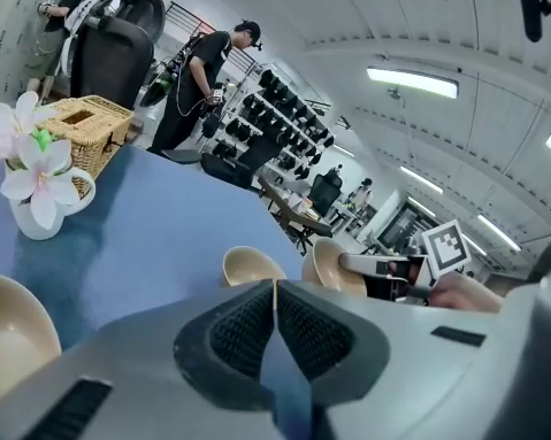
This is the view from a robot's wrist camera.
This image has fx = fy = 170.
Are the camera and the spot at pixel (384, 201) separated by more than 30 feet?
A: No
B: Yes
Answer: A
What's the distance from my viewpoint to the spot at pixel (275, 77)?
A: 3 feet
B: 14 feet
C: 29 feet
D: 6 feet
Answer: D
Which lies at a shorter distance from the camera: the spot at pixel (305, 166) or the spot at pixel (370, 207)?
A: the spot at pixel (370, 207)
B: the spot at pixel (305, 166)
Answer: B
